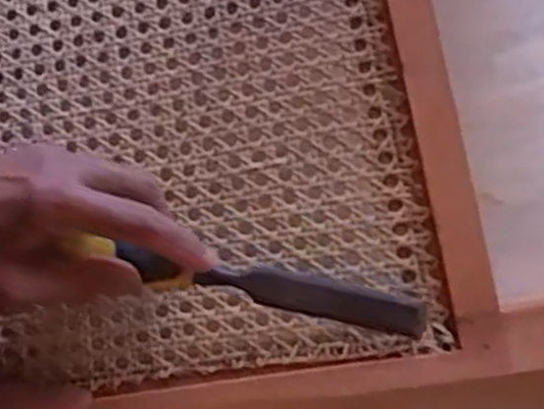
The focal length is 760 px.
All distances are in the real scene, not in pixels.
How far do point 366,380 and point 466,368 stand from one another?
53mm

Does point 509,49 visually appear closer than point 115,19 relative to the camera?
No

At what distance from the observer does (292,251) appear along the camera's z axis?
0.446 meters

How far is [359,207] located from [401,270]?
0.042 meters

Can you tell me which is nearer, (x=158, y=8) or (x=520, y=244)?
(x=158, y=8)

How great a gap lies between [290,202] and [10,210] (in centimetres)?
16.7

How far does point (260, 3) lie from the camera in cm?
46.1

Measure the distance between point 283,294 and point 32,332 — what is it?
15.7 centimetres

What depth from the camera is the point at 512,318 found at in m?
0.428

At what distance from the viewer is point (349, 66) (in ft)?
1.494

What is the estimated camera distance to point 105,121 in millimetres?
460

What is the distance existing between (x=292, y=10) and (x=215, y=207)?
12.7 centimetres

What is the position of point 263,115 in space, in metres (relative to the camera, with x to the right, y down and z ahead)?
(-0.006, -0.053, 0.455)

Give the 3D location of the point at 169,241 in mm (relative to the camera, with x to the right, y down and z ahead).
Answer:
(-52, 19, 382)

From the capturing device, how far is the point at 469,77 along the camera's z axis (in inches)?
21.24

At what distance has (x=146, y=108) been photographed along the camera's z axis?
0.460 meters

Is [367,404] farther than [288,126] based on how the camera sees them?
Yes

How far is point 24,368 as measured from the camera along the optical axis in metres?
0.446

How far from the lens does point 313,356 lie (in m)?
0.439

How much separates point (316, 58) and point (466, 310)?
0.165m

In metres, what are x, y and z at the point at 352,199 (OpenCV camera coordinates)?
(0.045, -0.003, 0.447)
